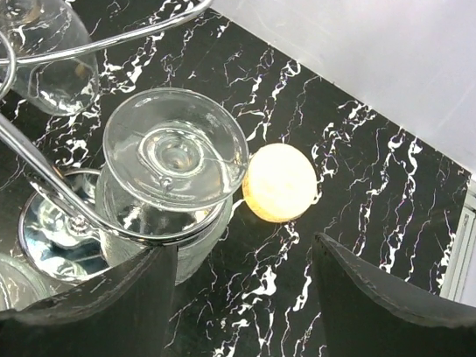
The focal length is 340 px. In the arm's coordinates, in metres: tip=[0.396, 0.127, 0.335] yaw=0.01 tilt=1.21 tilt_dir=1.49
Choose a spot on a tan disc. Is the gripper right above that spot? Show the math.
Tan disc: at (279, 189)
Going straight down, the gripper lands at: (188, 290)
Error right in the picture ≈ 0.112 m
Error up in the picture ≈ 0.133 m
Picture right, in the arm's axes = (cos(yaw), sin(yaw)) = (cos(0.01), sin(0.01)) = (1.000, 0.010)
Picture up, in the arm's axes = (-sin(yaw), cos(yaw)) = (-0.010, 1.000)
Move = error right × picture right + error up × picture up = 0.112 × (1.000, 0.010) + 0.133 × (-0.010, 1.000) = (0.111, 0.134) m
Goal = tip + move = (0.396, 0.127) + (0.111, 0.134) = (0.507, 0.261) m
Length of the move = √(0.111² + 0.134²) = 0.174 m
Lined up (within 0.02 m)? 0.174 ≥ 0.02, so no
